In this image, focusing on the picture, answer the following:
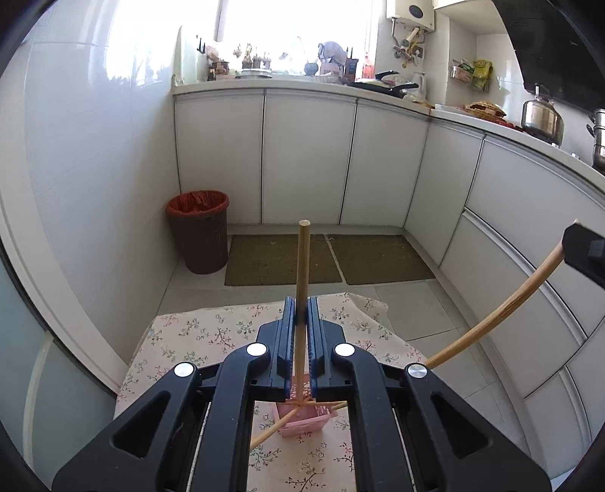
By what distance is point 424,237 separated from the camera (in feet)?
3.622

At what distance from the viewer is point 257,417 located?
0.302 metres

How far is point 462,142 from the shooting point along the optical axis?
749 mm

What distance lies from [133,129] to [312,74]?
4.005 feet

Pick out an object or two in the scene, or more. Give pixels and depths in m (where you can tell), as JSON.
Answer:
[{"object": "pink slotted holder", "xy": [304, 418]}, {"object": "floral cloth", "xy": [197, 333], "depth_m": 0.422}, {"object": "red liner", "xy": [198, 203], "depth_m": 0.968}, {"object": "wooden chopstick", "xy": [303, 265]}]

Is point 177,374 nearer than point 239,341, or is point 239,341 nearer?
point 177,374

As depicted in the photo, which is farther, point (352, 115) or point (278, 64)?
point (278, 64)

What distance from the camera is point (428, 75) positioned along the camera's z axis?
1.135 metres

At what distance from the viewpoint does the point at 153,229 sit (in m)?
0.745

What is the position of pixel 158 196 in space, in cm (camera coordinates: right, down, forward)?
(-56.3, -20.0, 77.3)

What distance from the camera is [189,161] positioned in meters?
0.931

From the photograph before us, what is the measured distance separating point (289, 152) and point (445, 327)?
1009mm

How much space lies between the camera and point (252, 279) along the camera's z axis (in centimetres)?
95.6

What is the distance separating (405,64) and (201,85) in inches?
54.87

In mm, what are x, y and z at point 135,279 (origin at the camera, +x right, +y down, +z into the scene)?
(-540, 105, 605)

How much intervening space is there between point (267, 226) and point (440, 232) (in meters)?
0.871

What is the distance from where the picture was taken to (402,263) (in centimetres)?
113.5

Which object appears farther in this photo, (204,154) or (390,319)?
(204,154)
